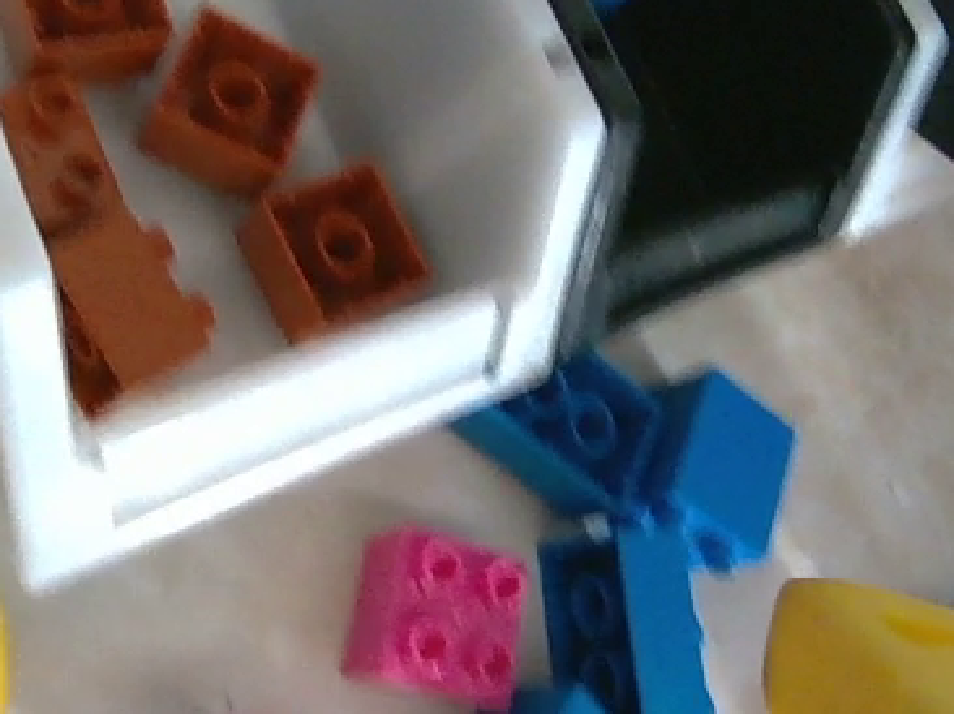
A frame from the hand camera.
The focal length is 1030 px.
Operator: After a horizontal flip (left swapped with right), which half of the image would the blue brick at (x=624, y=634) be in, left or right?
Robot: left
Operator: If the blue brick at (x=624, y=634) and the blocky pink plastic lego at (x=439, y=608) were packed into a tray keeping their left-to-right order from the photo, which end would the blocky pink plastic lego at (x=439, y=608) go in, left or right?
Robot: left
